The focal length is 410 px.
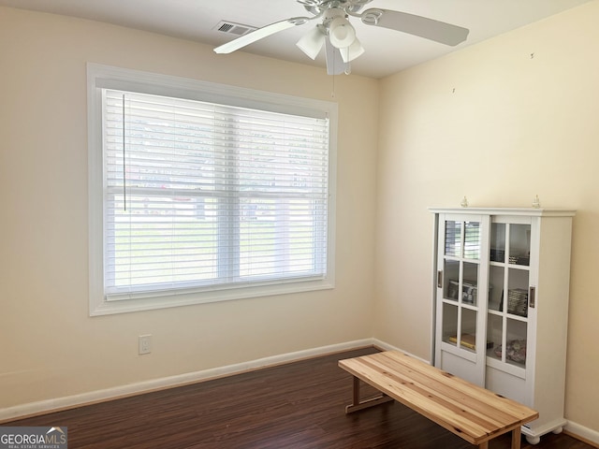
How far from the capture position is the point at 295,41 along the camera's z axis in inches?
119

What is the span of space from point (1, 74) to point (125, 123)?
28.9 inches

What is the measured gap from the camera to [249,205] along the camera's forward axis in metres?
3.35

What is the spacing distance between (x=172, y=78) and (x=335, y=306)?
2387mm

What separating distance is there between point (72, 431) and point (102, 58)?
2379mm

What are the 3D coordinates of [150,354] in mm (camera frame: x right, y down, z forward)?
(-1099, 961, 3010)

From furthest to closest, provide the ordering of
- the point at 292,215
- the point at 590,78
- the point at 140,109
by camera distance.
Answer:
the point at 292,215 → the point at 140,109 → the point at 590,78

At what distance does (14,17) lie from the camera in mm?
2508

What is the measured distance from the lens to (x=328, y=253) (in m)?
3.76

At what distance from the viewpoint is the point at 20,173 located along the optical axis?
2562mm

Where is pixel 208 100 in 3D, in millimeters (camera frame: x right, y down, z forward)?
(-696, -945, 3117)

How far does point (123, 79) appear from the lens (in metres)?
2.82

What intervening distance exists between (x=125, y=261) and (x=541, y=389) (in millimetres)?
2779

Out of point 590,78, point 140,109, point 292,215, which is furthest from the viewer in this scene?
point 292,215

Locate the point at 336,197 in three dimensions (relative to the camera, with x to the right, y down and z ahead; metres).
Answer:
(0.34, -0.25, 3.77)

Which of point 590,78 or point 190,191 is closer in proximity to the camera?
point 590,78

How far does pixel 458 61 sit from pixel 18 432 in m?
3.92

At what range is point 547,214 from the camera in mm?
2332

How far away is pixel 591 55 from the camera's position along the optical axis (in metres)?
2.39

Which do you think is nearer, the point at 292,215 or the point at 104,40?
the point at 104,40

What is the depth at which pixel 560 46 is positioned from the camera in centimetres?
253

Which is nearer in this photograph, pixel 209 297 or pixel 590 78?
pixel 590 78

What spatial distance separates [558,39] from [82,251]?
11.0 feet
